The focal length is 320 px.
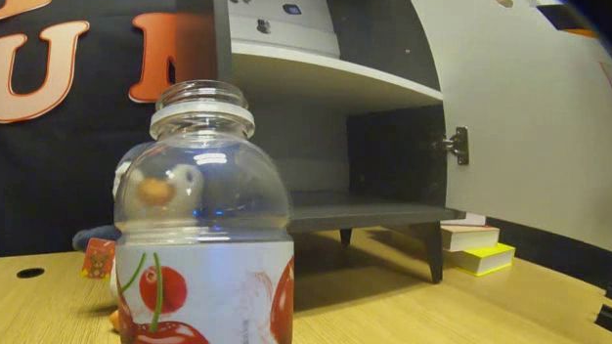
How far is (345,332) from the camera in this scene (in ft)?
0.962

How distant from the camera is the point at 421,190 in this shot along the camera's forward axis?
502mm

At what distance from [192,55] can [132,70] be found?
1.150ft

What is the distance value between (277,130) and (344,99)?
0.157 metres

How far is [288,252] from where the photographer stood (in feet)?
0.325

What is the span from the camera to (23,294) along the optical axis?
0.282m

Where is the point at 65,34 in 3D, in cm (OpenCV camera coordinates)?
(-51.9, -44.1, 54.4)

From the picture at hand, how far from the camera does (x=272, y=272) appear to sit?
88 mm

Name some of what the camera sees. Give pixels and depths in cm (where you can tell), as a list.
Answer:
- cabinet (330, 81): 40.5 cm
- open door (546, 135)

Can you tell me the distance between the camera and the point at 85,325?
0.803ft

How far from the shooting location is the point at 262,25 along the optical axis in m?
0.620

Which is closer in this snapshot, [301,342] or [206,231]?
[206,231]

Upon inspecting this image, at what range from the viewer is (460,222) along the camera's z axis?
583 mm

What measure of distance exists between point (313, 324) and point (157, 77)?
0.658m

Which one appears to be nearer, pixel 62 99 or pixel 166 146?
pixel 166 146

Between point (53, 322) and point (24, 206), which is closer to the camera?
point (53, 322)

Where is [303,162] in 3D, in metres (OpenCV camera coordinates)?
(-0.004, -0.021, 0.628)

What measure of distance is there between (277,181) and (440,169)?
423mm
